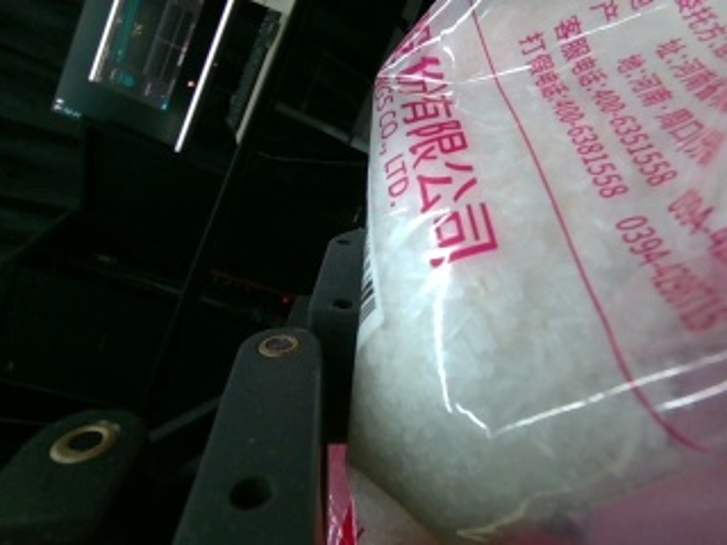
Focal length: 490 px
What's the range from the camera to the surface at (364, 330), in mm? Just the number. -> 78
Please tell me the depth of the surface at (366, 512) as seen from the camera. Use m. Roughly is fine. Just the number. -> 0.08
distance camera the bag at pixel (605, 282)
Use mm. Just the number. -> 67
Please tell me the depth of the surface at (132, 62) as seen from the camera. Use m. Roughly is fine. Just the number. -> 1.59
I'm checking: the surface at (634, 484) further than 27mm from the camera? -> Yes.
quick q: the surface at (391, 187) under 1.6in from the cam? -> No.
